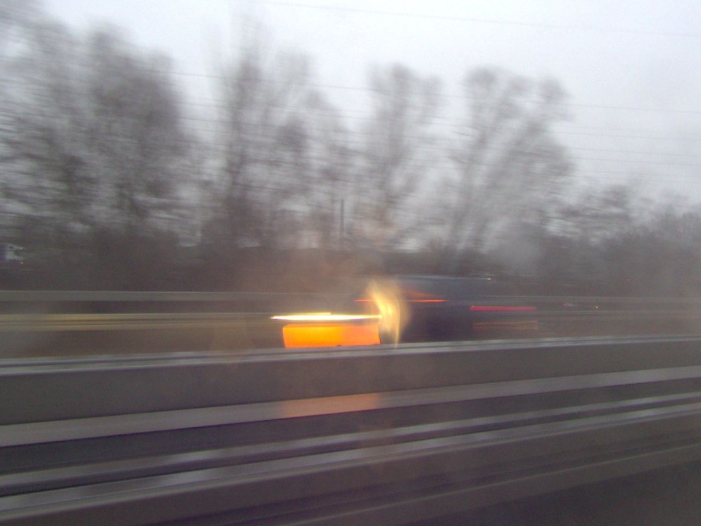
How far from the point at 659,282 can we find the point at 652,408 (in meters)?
26.4

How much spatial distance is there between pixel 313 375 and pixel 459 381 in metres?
0.94

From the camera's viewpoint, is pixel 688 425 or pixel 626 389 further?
pixel 626 389

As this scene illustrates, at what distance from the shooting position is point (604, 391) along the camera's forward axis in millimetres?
4700

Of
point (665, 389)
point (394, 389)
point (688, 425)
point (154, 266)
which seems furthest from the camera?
point (154, 266)

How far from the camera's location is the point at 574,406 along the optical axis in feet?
13.7

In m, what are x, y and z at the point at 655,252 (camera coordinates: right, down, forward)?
(13.40, -0.44, 28.00)

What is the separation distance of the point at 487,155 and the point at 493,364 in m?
35.2

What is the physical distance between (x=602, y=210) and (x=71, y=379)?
22.1 metres

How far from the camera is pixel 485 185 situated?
33.5 m

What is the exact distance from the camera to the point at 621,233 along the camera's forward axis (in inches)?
1070

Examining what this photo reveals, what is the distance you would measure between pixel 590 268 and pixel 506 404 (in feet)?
76.7

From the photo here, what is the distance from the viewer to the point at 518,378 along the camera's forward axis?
3725 millimetres

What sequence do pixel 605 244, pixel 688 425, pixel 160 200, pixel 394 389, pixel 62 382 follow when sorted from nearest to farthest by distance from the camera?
pixel 394 389 → pixel 688 425 → pixel 62 382 → pixel 160 200 → pixel 605 244

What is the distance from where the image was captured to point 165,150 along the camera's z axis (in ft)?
58.1

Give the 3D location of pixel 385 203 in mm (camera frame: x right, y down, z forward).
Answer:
(1721, -2814, 31133)

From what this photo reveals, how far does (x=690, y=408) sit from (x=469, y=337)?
1960mm

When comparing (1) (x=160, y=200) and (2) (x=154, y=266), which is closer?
(2) (x=154, y=266)

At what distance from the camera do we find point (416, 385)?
124 inches

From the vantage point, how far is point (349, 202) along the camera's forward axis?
2955 cm

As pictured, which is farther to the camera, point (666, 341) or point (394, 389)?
point (666, 341)

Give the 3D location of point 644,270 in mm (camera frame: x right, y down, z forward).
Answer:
(13087, 329, 28291)

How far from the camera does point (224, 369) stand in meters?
2.60
